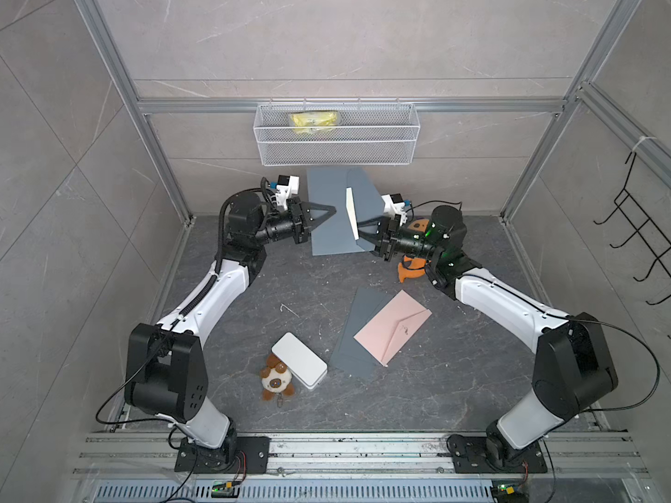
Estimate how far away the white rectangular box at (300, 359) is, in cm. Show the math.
Physical size ≈ 16.9 cm
Edges: (276, 335), (324, 383)
Size in pixels = √((324 - 276)² + (383 - 335)²) = 68 px
Focal length ≈ 340 px
Distance from the camera = focal length × physical size / size in pixels = 340 × 16.9 / 68 = 84.5 cm
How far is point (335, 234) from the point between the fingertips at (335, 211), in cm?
5.7
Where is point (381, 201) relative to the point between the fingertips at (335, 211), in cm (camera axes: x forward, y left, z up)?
1.4, -10.2, 2.5
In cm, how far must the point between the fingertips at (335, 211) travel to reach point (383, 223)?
10.9
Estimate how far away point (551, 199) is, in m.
1.045
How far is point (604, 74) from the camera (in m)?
0.850
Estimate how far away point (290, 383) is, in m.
0.828
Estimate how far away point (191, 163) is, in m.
1.101
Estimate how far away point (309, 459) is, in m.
0.752
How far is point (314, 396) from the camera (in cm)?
83.6
